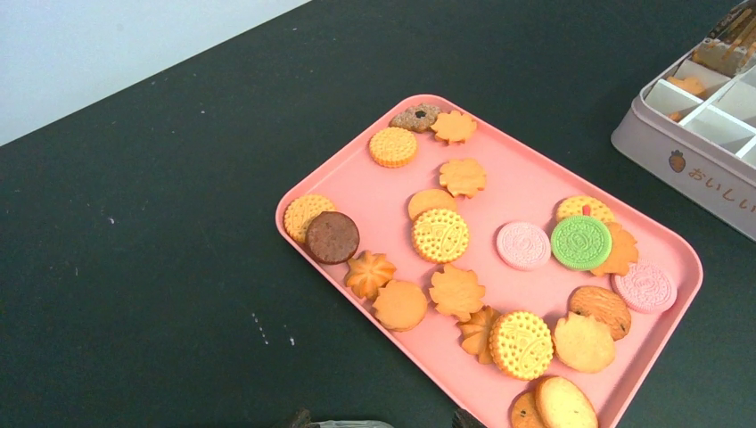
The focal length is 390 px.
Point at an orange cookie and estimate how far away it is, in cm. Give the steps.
Position in the image: (463, 173)
Opposite edges: (439, 178), (486, 178)
Span in pixels = 486 - 439 = 47 px
True span: about 4.2 cm
Depth = focal length * true span / span in pixels = 390 * 4.2 / 47 = 34.9 cm
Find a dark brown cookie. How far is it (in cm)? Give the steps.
Position in the image: (332, 236)
Opposite edges: (305, 238), (358, 238)
Span in pixels = 358 - 305 = 53 px
True span: about 4.3 cm
Depth = focal length * true span / span in pixels = 390 * 4.3 / 53 = 31.6 cm
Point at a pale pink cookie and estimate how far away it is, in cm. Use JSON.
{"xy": [646, 290], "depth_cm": 29.3}
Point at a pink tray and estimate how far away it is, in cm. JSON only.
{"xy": [368, 189], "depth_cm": 36.7}
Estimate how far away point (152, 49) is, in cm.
48.9
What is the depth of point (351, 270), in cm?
31.9
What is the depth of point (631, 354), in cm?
27.6
